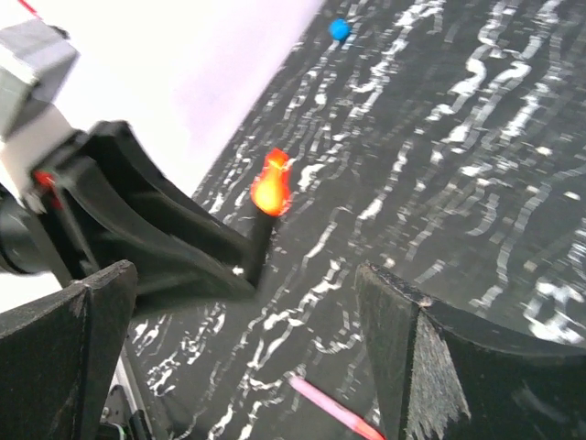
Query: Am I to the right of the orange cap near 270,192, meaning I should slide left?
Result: No.
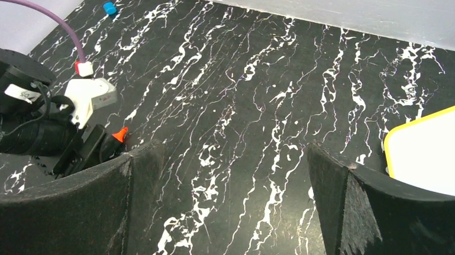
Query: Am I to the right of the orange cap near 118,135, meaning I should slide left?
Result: Yes.
